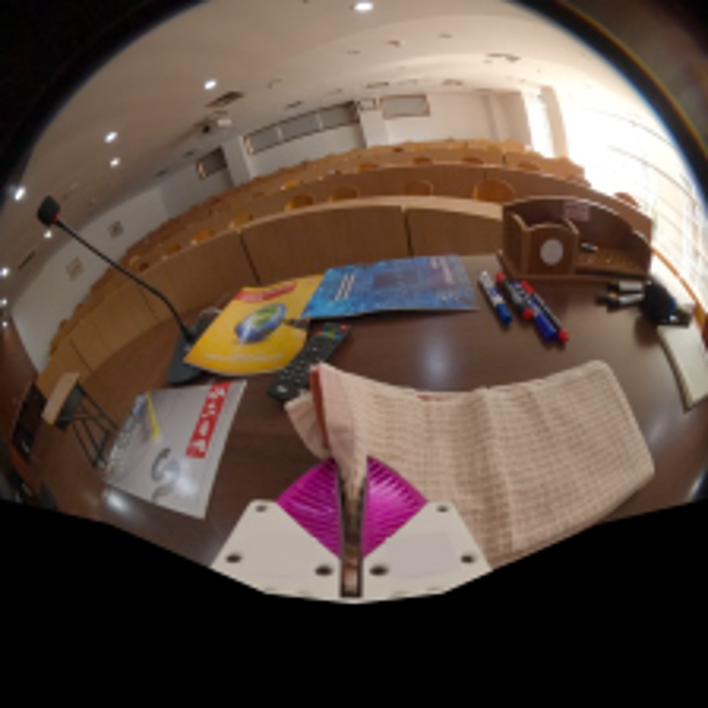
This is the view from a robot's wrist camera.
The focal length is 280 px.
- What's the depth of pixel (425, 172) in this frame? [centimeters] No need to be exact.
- 236 cm.
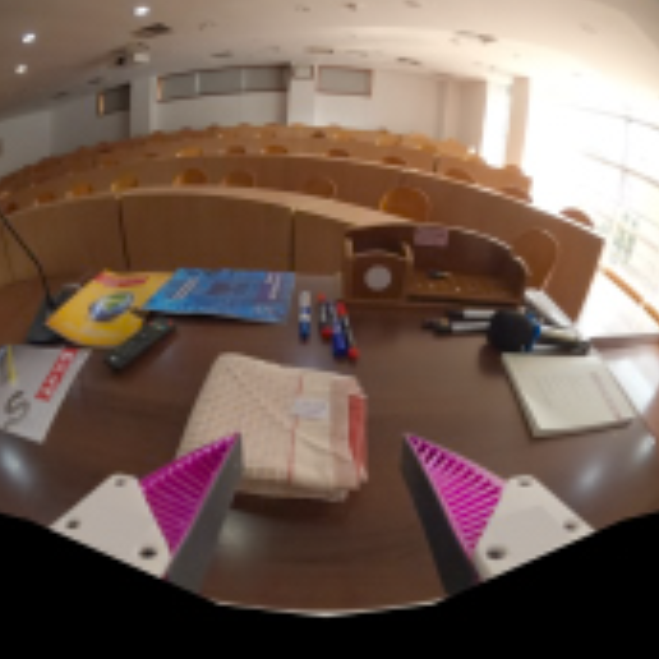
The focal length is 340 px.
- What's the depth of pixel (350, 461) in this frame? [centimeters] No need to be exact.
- 32 cm.
